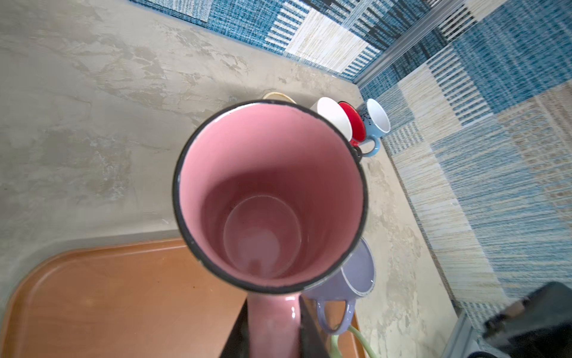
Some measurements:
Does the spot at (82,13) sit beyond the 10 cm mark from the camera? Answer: yes
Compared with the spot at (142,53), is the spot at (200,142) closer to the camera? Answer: yes
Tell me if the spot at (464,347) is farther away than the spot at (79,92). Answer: yes
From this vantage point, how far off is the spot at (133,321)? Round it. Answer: 19 cm
